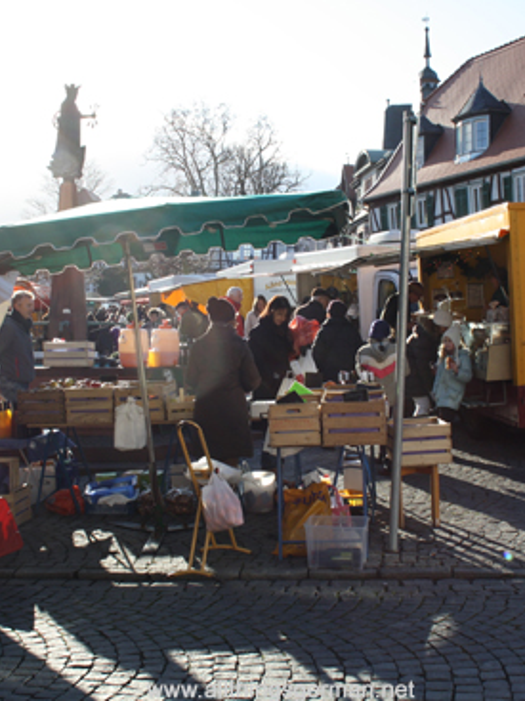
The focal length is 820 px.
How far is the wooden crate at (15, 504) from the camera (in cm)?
710.5
